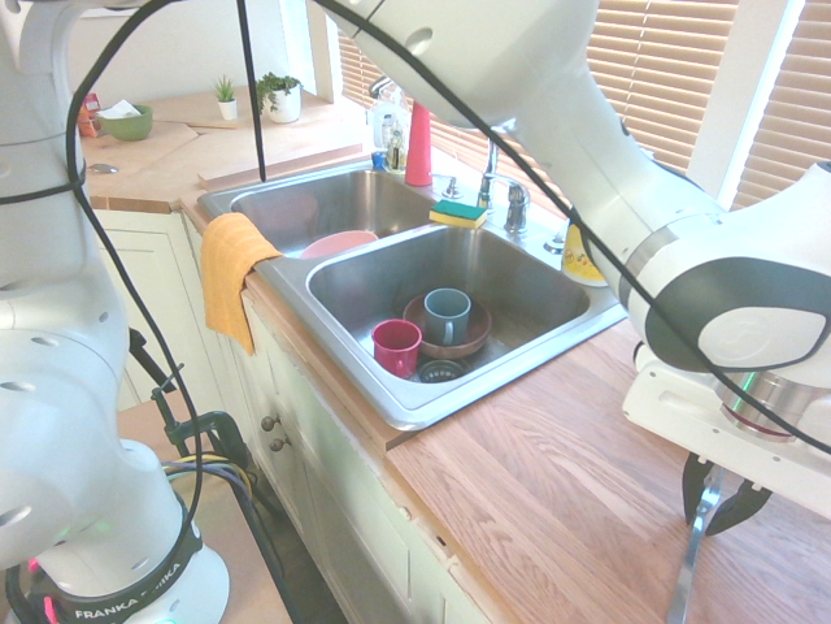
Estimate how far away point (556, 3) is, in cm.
20.7
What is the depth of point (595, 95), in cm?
33.4
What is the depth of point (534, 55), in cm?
21.9
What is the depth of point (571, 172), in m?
0.365
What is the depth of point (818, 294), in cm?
28.0
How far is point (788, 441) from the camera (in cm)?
38.3
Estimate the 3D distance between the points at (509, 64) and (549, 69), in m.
0.026
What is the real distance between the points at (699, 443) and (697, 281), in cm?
21.1
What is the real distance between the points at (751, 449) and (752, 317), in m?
0.176
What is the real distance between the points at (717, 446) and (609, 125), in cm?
27.7
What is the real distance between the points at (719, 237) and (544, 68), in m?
0.152
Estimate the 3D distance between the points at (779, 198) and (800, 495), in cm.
24.2
